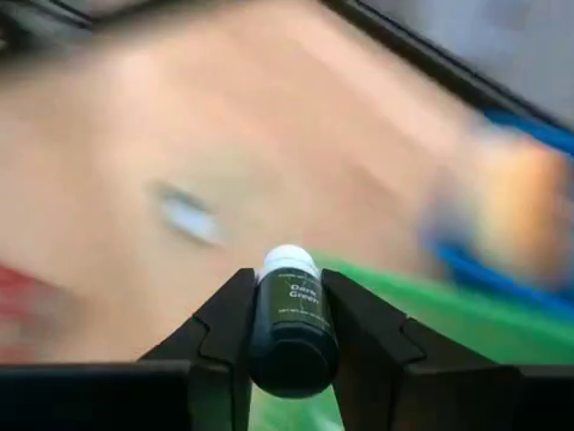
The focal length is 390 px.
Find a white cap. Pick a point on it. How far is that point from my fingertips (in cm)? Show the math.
Where the fingertips would meet: pixel (284, 285), depth ≈ 10.9 cm
White cap: pixel (289, 259), depth ≈ 10.4 cm
Forward = object depth − fingertip depth = 10.4 − 10.9 = -0.5 cm
Right of the fingertips ≈ 0.1 cm
Down from the fingertips ≈ -0.8 cm
Distance = √(forward² + right² + down²) = √((-0.5)² + 0.1² + (-0.8)²) = 0.9 cm
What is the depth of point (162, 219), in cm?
29.2
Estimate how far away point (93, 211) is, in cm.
30.6
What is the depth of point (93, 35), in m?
0.484
